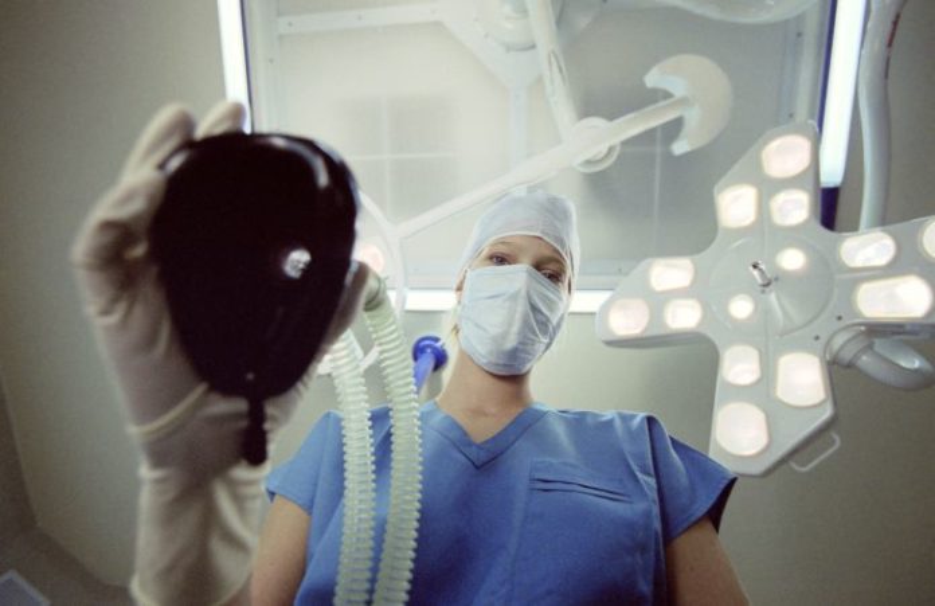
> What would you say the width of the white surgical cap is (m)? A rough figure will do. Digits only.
0.17
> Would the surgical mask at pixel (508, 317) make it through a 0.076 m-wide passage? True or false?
false
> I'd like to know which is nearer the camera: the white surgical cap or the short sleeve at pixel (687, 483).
short sleeve
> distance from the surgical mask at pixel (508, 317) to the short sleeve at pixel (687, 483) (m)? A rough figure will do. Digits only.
0.33
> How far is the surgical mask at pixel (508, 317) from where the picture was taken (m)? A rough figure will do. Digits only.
0.88
